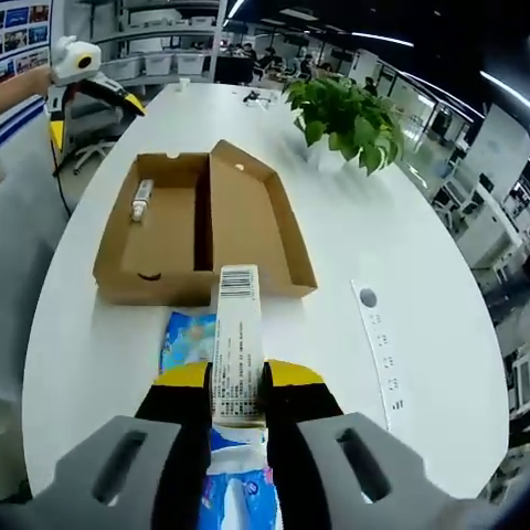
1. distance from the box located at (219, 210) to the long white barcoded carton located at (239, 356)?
Approximately 261 mm.
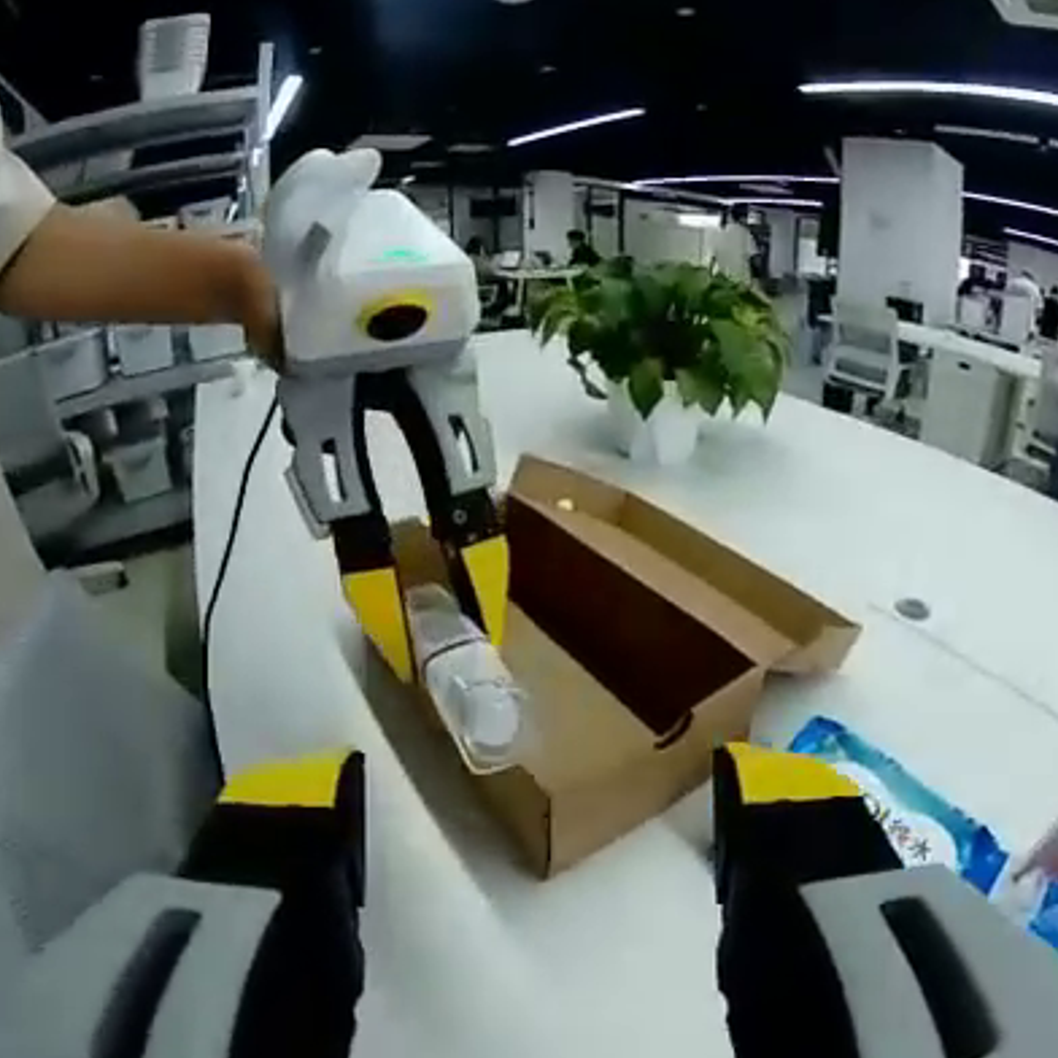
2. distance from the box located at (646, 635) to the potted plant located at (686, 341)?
Approximately 457 mm.
